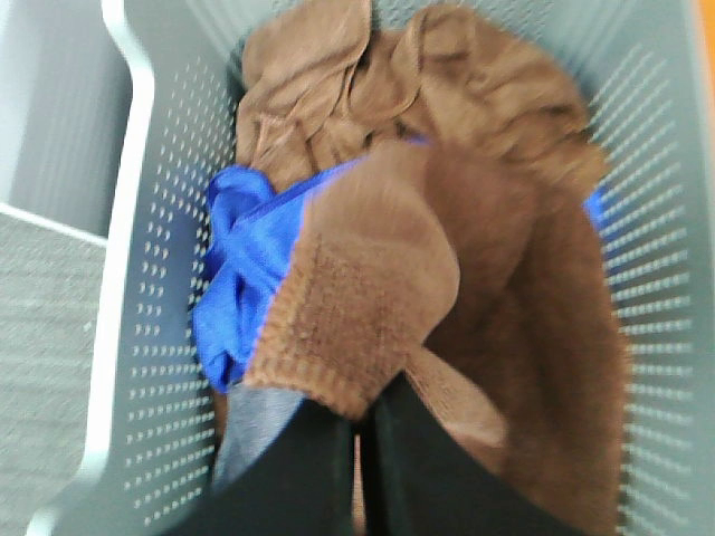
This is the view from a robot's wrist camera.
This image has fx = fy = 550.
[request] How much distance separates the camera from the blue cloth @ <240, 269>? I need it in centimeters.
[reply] Approx. 33.1 cm.
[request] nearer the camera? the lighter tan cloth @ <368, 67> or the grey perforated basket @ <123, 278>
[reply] The grey perforated basket.
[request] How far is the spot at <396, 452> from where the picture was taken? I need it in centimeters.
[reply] Approx. 7.7 cm.
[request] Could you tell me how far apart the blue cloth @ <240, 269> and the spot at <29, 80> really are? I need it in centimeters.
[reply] Approx. 20.7 cm.
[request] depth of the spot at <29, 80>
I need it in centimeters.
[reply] Approx. 38.3 cm.
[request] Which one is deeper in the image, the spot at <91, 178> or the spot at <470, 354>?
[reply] The spot at <91, 178>.
